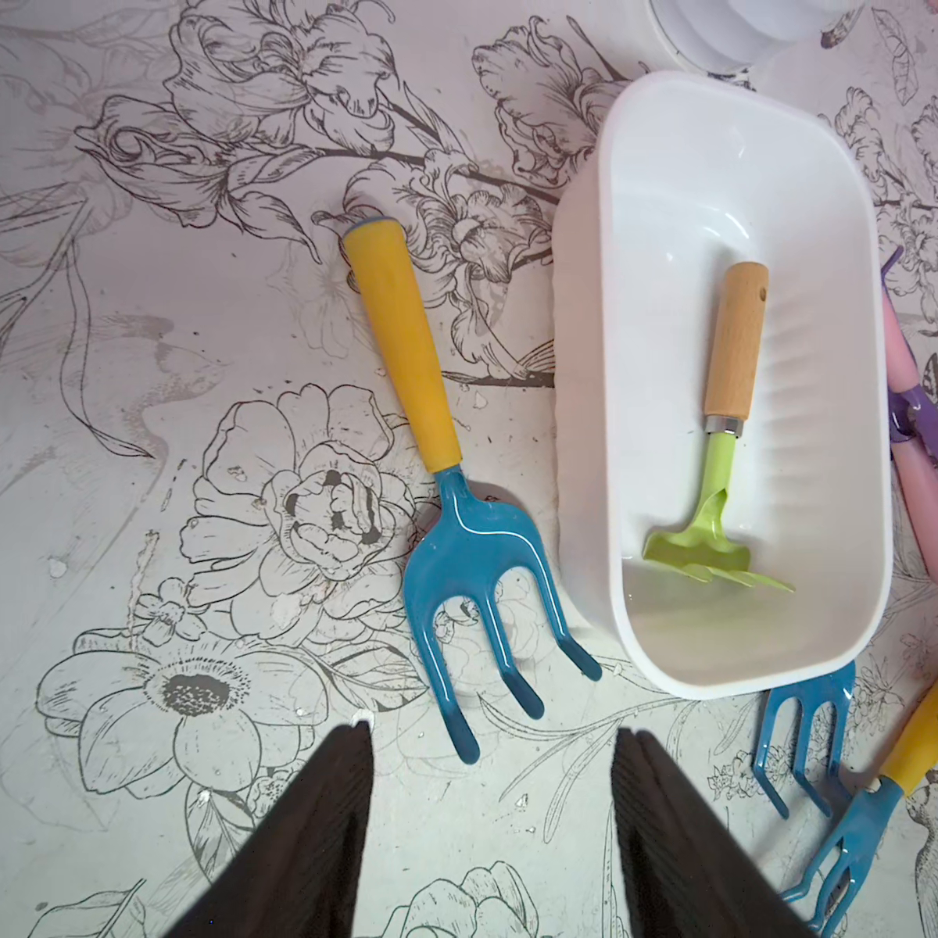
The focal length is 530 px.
Q: When swapping the wooden handle at (747, 281) and the yellow handle at (377, 252), which object travels toward the right of the frame: the yellow handle at (377, 252) or the wooden handle at (747, 281)?
A. the yellow handle
B. the wooden handle
A: A. the yellow handle
Q: Would the white storage box at (716, 180) mostly fit inside a crop of the image's right half?
A. yes
B. no
A: A. yes
Q: Would a hand coming straight in from the right edge of the frame pass the wooden handle at (747, 281)'s horizontal position before reaching the yellow handle at (377, 252)'s?
A. yes
B. no
A: A. yes
Q: Would turning the camera left swing it away from or toward the white storage box at (716, 180)?
A. away from
B. toward
A: A. away from
